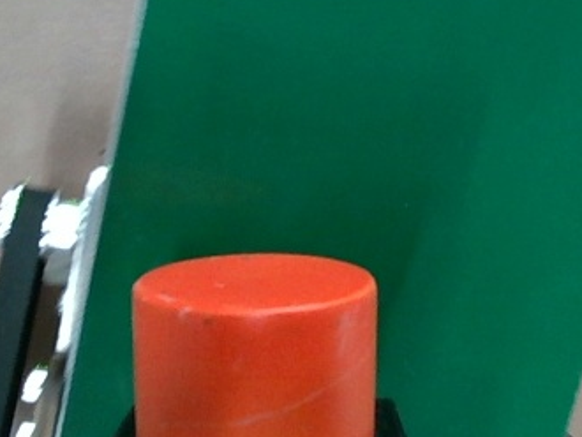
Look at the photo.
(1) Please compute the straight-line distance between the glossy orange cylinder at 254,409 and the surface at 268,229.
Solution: approximately 7.5 centimeters
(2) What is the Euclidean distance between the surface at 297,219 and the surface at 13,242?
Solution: approximately 8.5 centimeters
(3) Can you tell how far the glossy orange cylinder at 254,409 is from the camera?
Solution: approximately 11.1 centimeters
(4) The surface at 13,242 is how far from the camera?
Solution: approximately 20.1 centimeters
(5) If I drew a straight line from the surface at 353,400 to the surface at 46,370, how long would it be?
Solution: approximately 10.2 centimeters
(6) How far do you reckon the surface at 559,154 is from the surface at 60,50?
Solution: approximately 16.3 centimeters
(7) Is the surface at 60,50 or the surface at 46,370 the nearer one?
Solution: the surface at 46,370
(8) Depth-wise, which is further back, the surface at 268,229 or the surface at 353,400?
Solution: the surface at 268,229
